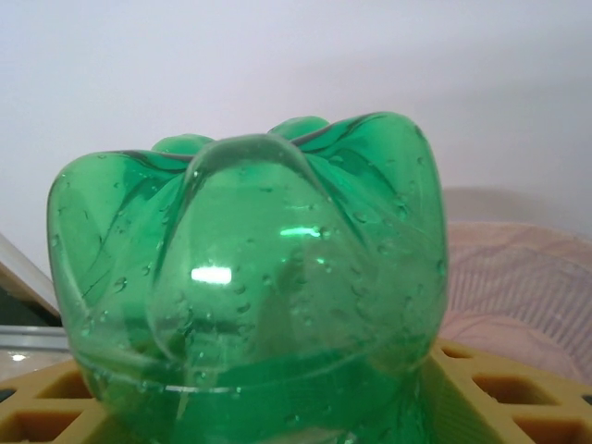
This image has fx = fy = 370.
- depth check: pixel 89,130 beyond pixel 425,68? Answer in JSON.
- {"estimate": true}
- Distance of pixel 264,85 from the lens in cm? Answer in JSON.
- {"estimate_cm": 33.4}
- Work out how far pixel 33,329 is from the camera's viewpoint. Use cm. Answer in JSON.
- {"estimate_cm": 67.4}
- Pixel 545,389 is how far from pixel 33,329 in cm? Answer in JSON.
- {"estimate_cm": 82.6}
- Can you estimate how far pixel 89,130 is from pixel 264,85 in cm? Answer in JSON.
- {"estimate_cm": 21.5}
